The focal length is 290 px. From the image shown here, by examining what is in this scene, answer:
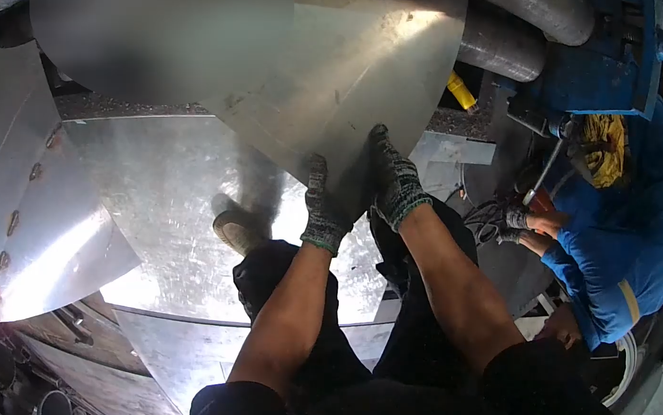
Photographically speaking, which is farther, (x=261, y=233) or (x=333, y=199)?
(x=261, y=233)

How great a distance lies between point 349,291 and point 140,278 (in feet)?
2.730

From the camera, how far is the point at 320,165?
1.461 feet

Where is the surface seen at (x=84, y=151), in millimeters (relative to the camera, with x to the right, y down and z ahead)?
(-717, -149, 611)

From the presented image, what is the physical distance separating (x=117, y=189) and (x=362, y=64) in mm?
806

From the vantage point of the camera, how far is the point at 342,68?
0.412 meters

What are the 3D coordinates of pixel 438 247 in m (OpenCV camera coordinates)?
(0.145, 0.055, 0.374)

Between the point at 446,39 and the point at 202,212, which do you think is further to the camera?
the point at 202,212

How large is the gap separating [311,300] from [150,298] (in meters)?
0.932

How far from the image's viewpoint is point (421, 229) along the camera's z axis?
38.9 centimetres

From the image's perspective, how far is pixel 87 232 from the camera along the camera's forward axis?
57.1cm

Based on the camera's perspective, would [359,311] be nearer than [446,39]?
No

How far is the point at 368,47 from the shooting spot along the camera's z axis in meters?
0.404

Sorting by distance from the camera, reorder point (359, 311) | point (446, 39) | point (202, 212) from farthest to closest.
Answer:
1. point (359, 311)
2. point (202, 212)
3. point (446, 39)

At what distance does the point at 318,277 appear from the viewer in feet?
1.467

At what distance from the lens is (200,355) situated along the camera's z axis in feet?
4.186

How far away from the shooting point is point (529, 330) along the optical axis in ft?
4.092

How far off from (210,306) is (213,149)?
0.664 m

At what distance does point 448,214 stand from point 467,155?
0.566 m

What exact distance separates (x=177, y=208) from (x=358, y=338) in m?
1.020

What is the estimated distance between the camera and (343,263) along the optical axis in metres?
1.056

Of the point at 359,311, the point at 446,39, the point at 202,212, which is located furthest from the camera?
the point at 359,311

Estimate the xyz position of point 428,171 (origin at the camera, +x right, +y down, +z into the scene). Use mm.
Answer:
(318, -115, 912)
